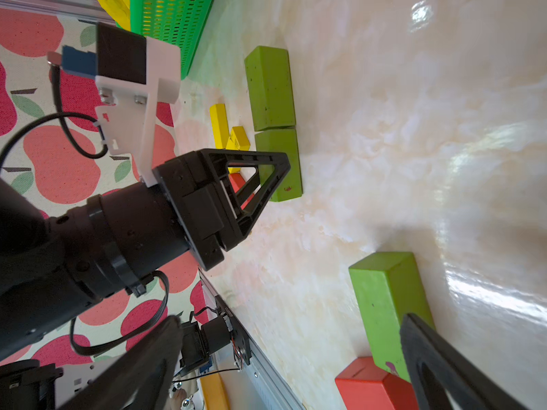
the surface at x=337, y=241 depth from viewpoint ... 197 millimeters
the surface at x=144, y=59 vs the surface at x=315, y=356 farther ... the surface at x=315, y=356
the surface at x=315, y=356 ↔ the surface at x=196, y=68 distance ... 461 millimeters
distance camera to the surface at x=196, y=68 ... 418 millimeters
